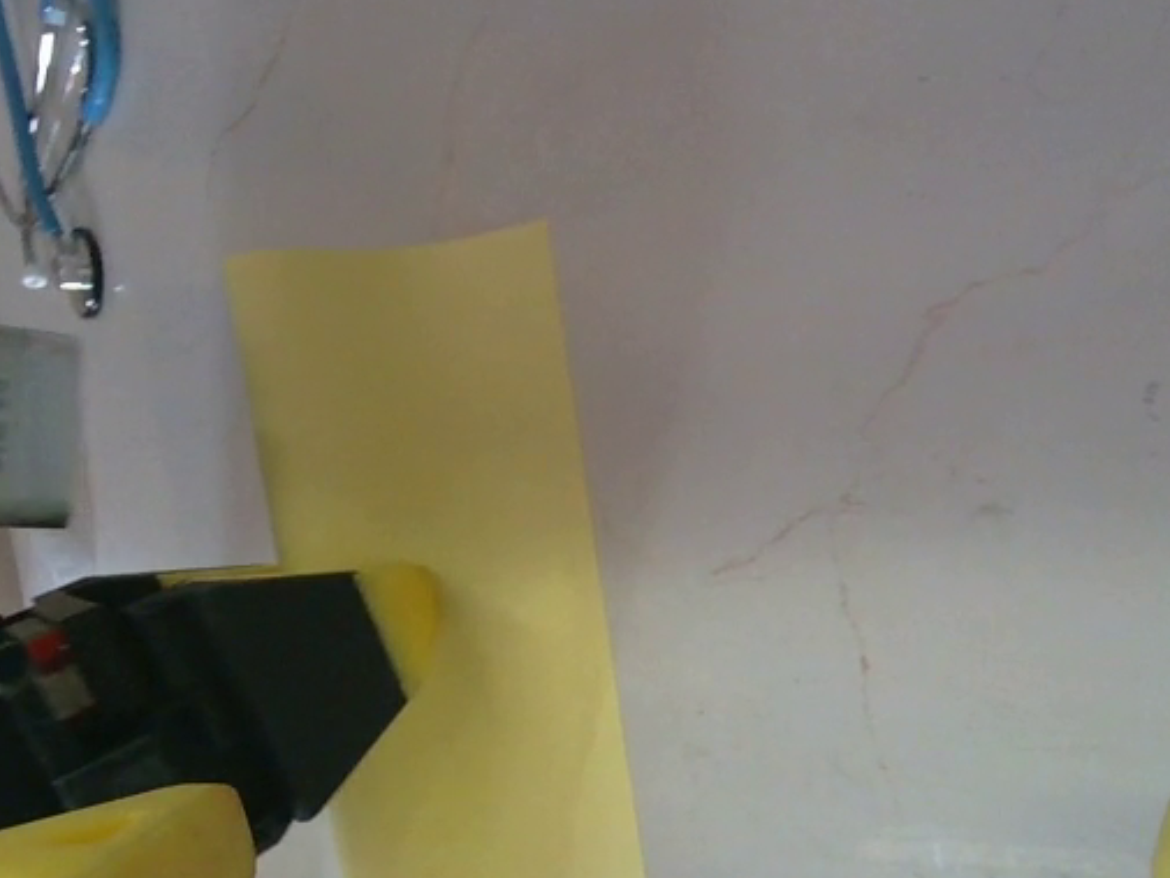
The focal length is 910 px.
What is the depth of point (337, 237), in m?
0.314
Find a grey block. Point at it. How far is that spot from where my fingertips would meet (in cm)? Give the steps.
Where the fingertips would meet: at (703, 835), depth ≈ 9.4 cm
Grey block: at (12, 418), depth ≈ 18.7 cm
Forward = object depth - fingertip depth = 18.7 - 9.4 = 9.3 cm
Right of the fingertips ≈ -14.2 cm
Down from the fingertips ≈ -5.3 cm
Total distance = √(forward² + right² + down²) = √(9.3² + (-14.2)² + (-5.3)²) = 17.8 cm
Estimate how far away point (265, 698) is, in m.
0.202
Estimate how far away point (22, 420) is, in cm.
18.8
